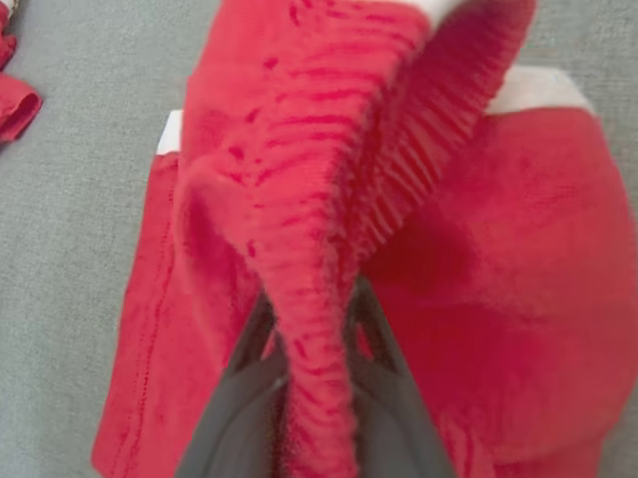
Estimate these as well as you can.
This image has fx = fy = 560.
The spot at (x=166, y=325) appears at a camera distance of 21.2 centimetres.
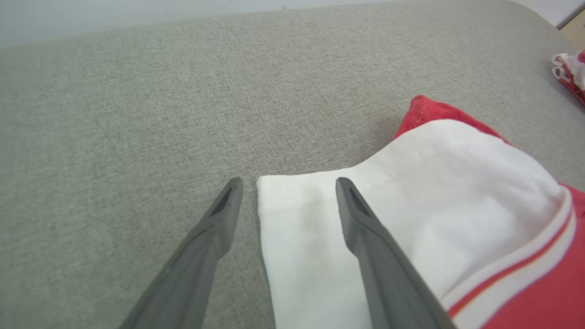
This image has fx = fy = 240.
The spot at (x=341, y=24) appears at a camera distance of 20.3 centimetres.
